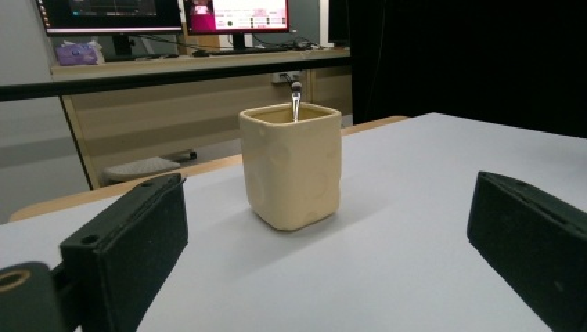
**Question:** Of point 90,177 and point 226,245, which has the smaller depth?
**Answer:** point 226,245

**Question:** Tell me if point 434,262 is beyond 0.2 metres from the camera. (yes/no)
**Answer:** yes

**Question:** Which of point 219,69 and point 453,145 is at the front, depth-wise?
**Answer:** point 453,145

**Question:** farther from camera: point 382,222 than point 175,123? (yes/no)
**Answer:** no

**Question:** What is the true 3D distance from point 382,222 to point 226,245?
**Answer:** 0.156 metres

